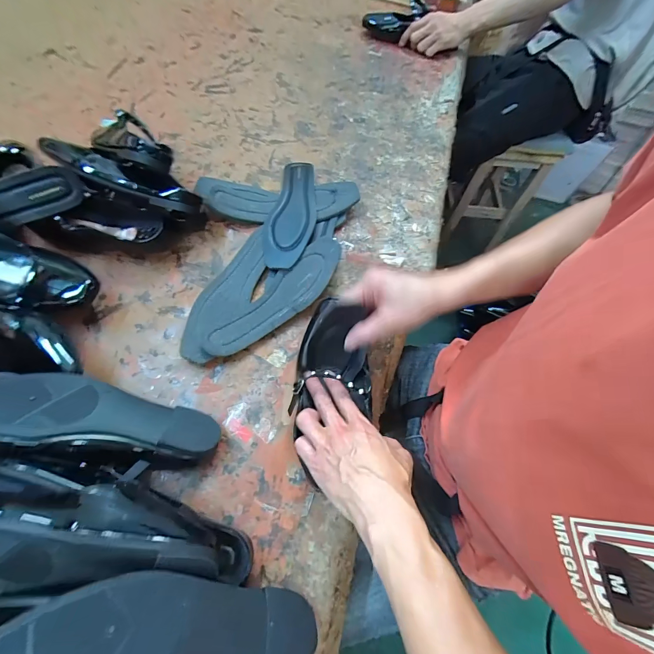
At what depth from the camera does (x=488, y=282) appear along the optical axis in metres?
0.374

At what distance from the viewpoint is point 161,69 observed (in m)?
0.719

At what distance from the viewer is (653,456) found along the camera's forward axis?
0.544 feet

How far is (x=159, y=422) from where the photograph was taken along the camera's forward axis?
0.356 metres

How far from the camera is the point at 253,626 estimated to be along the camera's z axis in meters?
0.272

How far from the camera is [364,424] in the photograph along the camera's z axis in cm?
35.7

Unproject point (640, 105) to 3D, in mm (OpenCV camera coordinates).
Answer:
(1259, -890, 1302)

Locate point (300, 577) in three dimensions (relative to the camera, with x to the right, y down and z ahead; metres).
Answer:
(-0.027, 0.263, 0.340)

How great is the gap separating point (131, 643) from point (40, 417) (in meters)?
0.210

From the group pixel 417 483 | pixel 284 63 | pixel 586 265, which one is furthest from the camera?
pixel 284 63

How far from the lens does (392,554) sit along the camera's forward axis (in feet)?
0.859

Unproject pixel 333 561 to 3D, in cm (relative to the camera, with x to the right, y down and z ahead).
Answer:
(0.7, 25.2, 34.7)

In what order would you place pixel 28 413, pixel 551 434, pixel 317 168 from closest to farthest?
pixel 551 434 → pixel 28 413 → pixel 317 168

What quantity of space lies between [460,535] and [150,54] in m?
1.102

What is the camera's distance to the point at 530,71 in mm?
862

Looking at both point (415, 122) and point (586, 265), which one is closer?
point (586, 265)

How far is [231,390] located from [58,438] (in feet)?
0.572

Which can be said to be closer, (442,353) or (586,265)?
(586,265)

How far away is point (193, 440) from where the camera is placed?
356mm

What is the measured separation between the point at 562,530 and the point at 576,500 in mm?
25

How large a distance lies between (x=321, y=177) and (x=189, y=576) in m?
0.583

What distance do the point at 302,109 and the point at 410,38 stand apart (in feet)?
1.208

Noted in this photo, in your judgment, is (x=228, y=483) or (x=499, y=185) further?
(x=499, y=185)
